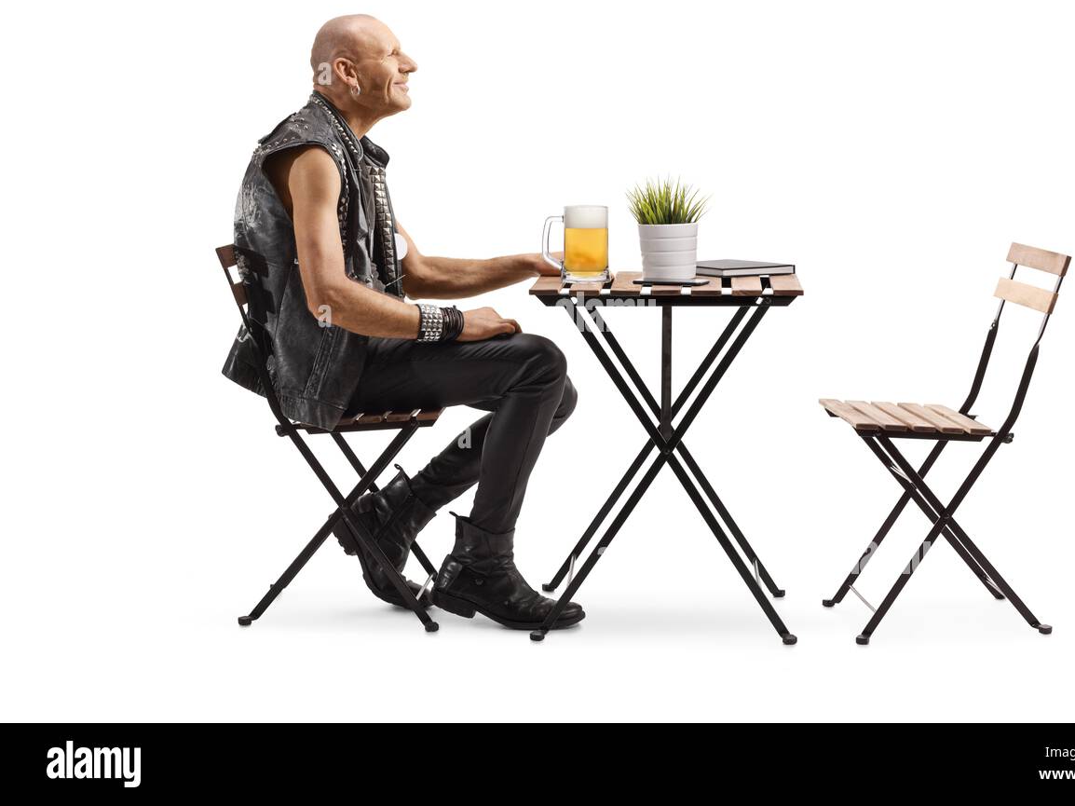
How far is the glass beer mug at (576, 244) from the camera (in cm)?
504.3
